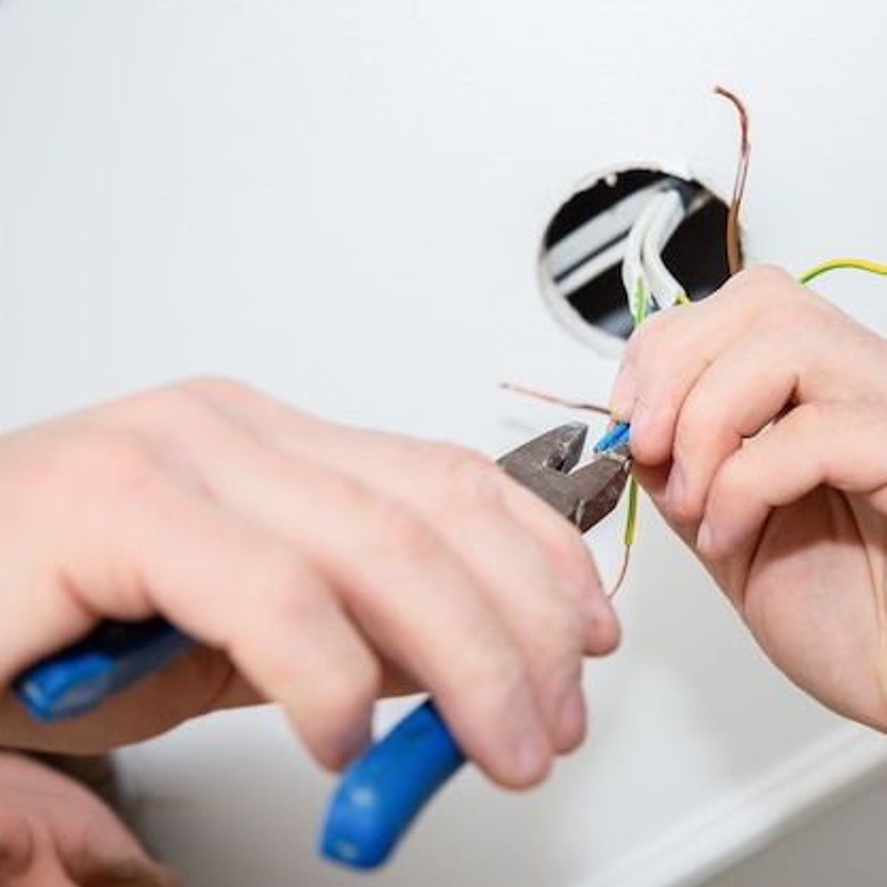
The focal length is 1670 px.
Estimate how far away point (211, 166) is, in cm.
54.9
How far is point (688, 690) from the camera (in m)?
0.61
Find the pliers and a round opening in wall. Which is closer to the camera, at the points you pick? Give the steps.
Pliers: pixel (417, 737), depth ≈ 37.9 cm
Round opening in wall: pixel (632, 252), depth ≈ 56.5 cm
Comparison: 37.9 < 56.5
Answer: pliers
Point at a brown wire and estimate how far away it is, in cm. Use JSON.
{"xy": [737, 183], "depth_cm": 56.6}
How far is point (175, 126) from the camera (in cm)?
54.6
